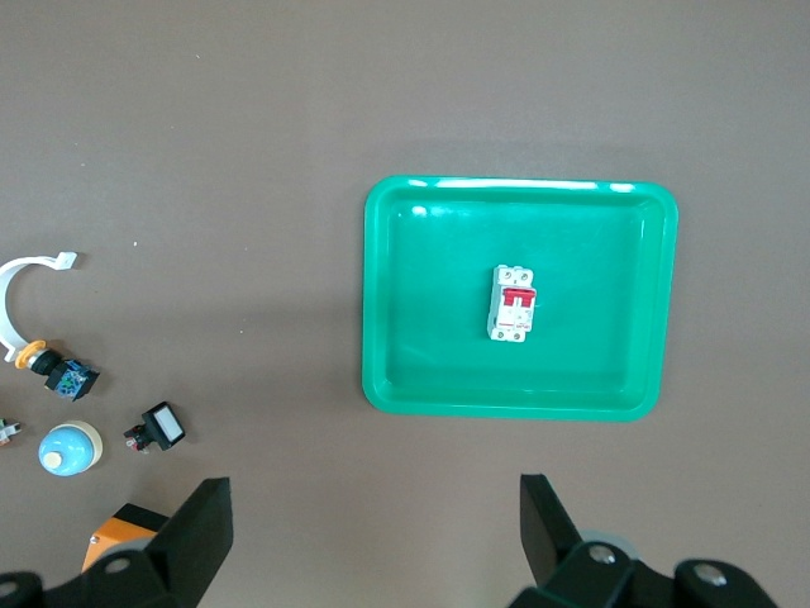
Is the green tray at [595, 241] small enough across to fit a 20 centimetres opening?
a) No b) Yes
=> a)
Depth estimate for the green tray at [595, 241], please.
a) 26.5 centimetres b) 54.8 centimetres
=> b)
